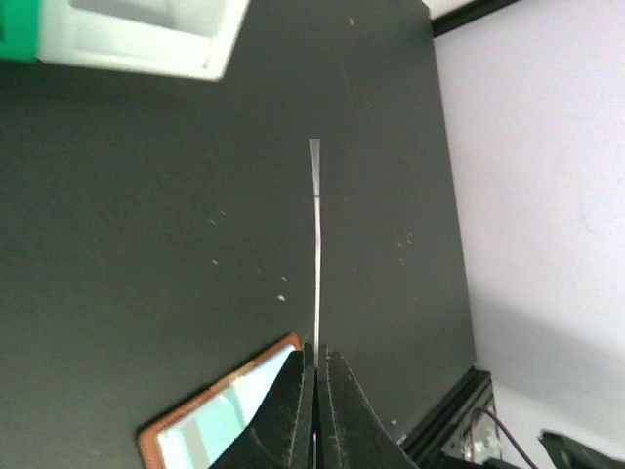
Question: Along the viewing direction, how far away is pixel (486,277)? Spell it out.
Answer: thirty inches

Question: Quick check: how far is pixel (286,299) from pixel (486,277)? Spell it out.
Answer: twenty-two inches

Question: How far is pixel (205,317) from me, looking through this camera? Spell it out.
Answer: twelve inches

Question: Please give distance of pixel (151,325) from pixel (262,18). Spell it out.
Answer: twelve inches

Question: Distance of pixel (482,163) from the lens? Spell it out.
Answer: thirty inches

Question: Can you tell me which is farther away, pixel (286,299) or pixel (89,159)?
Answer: pixel (286,299)

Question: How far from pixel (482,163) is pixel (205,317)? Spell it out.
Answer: twenty-six inches

